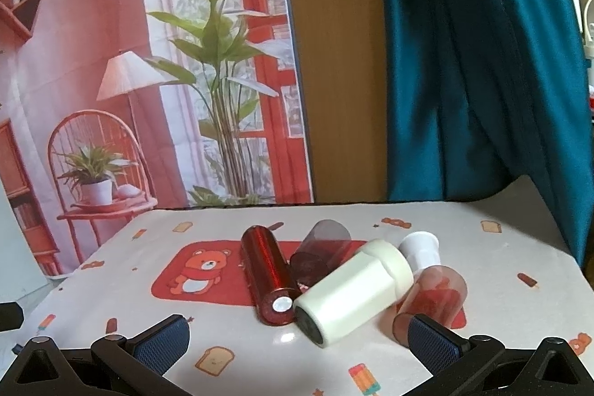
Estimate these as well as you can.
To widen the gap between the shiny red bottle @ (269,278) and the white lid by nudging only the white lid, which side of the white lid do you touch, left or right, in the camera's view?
left
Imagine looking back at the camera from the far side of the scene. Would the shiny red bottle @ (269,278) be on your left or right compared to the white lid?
right
